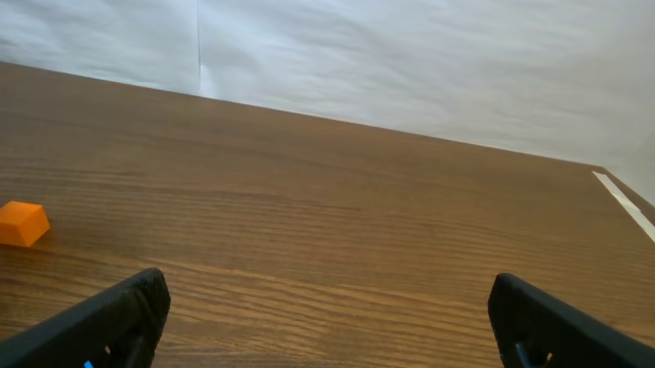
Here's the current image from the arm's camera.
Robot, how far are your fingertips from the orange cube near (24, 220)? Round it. 31 cm
